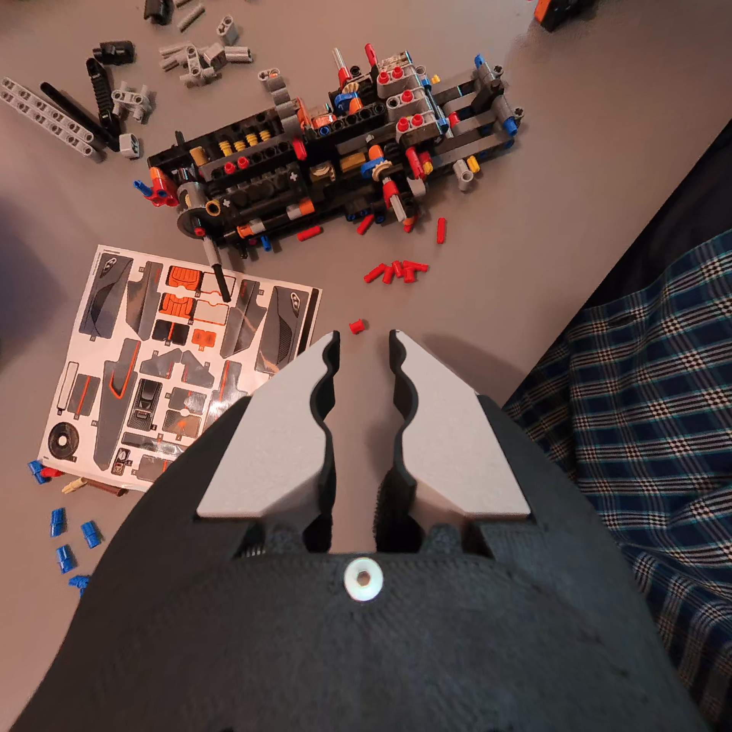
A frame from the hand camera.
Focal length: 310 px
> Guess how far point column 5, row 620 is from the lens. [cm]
19.4 cm
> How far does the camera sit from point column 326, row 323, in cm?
19.5 cm
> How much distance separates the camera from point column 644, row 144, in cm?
19.0 cm
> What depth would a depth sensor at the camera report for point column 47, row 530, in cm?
19.7 cm
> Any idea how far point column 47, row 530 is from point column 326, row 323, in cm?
22.2 cm
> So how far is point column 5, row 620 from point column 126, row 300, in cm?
21.5 cm
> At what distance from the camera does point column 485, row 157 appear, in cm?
19.6 cm
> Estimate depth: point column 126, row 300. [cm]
20.6 cm
